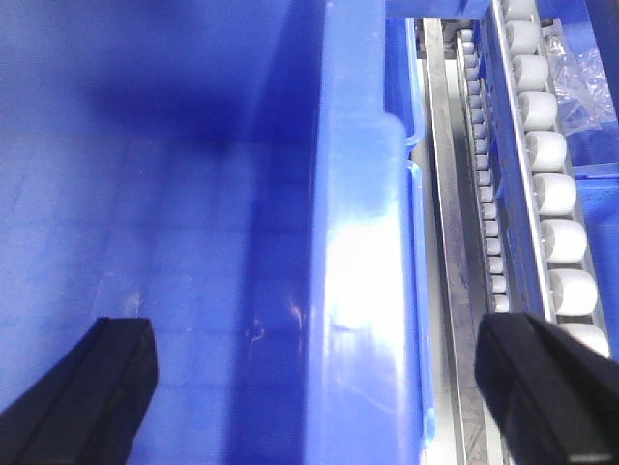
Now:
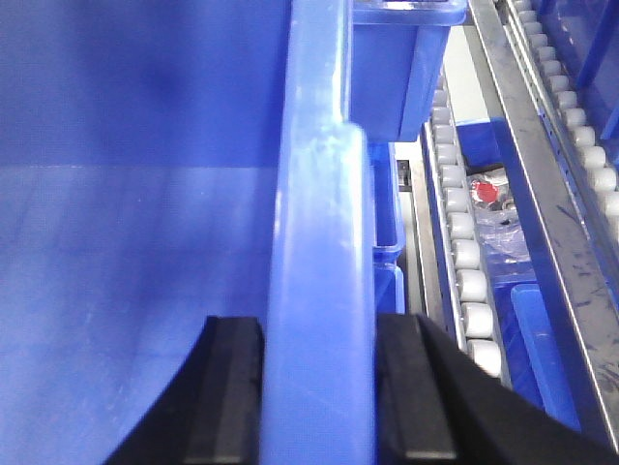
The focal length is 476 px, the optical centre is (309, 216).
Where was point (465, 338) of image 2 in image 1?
[555, 321]
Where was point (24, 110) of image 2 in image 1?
out of view
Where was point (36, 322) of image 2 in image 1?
out of view
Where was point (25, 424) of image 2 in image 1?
out of view
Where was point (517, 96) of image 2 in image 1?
out of view
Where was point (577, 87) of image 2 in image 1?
out of view
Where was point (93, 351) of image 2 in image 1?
out of view
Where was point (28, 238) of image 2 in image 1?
out of view
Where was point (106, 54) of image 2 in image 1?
out of view
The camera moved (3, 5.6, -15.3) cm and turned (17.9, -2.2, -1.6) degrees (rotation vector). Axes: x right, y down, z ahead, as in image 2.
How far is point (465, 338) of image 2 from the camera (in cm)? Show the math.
Match in image 1: (555, 321)
Lens distortion: small
With the camera's turn undone = (555, 321) rotated by (-17.9, 2.2, 1.6) degrees = (609, 508)
Parallax in y = 508 - 338 = 170 px
Pixels from centre = 508 - 216 = 292 px
Depth = (focal length × move down - pixels from centre × move ahead) / parallax = (476 × 5.6 - 292 × (-15.3)) / 170 = (2665.6 - (-4467.6)) / 170 = 7133.2 / 170 = 42.0 cm
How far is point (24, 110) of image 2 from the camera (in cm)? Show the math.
Match in image 1: out of view, so can't triangulate
Depth ≈ 28.4 cm
